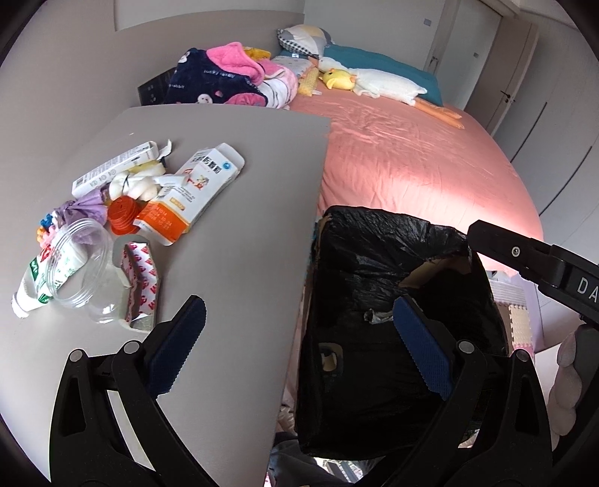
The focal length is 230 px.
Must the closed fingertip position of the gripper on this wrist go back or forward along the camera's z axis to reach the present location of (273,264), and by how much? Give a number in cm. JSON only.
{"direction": "forward", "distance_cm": 7.7}

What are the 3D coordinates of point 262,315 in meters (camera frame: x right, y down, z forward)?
(-0.031, 0.063, 0.181)

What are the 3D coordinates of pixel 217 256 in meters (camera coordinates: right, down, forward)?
(-0.077, 0.016, 0.204)

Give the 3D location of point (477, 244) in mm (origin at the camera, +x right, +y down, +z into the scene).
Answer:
(101, 3, 104)

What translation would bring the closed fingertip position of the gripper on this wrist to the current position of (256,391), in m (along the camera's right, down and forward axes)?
(-0.033, 0.081, 0.015)

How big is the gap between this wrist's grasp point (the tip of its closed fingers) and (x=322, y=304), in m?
0.324

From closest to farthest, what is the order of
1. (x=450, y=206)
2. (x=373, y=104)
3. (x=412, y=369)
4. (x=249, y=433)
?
1. (x=249, y=433)
2. (x=412, y=369)
3. (x=450, y=206)
4. (x=373, y=104)

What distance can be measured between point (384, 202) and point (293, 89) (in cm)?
61.1

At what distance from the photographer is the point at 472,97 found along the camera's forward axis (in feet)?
6.711

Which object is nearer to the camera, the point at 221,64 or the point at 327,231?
the point at 327,231

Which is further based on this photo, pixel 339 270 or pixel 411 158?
pixel 411 158

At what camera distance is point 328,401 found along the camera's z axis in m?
0.356

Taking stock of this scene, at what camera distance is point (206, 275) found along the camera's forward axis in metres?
0.192

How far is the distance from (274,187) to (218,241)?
9.2cm

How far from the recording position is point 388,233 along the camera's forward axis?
0.389m

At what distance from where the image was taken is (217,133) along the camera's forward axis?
315 mm

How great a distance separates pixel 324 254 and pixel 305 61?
4.814 feet

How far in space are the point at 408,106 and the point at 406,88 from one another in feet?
0.425

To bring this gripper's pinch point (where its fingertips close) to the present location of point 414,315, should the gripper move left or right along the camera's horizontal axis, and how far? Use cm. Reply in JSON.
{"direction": "right", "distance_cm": 5.0}

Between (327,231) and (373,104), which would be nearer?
(327,231)

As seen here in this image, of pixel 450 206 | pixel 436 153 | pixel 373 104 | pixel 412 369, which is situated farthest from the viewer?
pixel 373 104

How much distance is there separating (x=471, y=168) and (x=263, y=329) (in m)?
1.270

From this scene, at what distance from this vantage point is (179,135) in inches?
12.14

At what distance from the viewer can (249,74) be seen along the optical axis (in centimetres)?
46.6

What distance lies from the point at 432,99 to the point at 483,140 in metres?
0.515

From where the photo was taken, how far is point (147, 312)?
0.153 m

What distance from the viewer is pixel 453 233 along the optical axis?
37.3 cm
